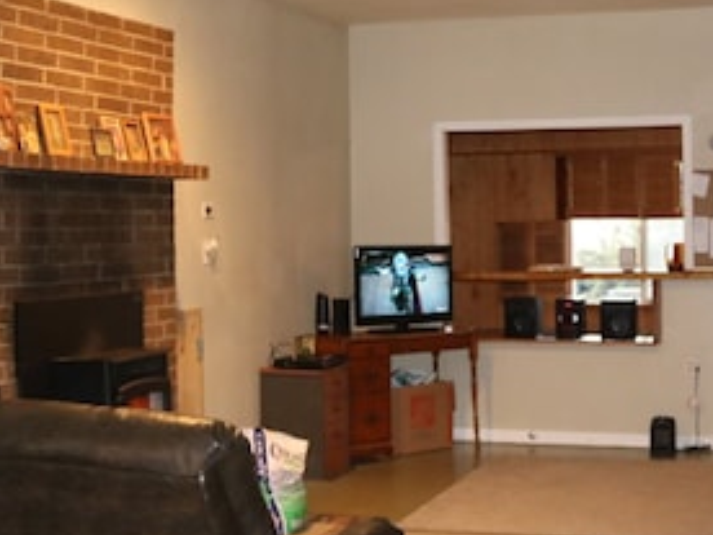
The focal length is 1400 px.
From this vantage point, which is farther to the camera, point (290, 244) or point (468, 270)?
point (468, 270)

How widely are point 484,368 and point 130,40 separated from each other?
371 centimetres

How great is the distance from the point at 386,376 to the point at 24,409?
5224 mm

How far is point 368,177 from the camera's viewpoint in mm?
9243

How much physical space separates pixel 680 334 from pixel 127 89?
403 centimetres

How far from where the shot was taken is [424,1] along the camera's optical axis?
8.21 metres

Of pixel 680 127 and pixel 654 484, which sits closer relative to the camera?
pixel 654 484

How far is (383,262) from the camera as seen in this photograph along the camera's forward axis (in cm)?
857

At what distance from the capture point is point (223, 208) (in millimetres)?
7460

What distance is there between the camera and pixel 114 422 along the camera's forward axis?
3000mm

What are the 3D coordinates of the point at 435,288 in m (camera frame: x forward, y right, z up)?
(8.65, 0.49, -0.13)

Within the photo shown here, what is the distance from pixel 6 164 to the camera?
517 cm

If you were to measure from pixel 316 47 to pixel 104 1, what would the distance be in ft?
8.42

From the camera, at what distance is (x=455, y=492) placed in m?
7.27

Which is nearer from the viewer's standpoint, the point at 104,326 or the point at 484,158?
the point at 104,326

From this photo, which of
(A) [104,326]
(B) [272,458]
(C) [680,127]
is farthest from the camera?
(C) [680,127]

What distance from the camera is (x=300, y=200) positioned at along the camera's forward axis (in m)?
8.46

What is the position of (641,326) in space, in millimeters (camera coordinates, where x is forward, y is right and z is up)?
(9224, 1893, -393)

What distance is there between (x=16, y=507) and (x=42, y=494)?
0.08 meters

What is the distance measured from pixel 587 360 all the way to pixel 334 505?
243cm

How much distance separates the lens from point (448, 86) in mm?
9005

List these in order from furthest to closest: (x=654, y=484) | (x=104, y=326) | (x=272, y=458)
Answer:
1. (x=654, y=484)
2. (x=104, y=326)
3. (x=272, y=458)

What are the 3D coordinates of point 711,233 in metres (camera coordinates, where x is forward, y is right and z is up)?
(8.52, 2.19, 0.21)
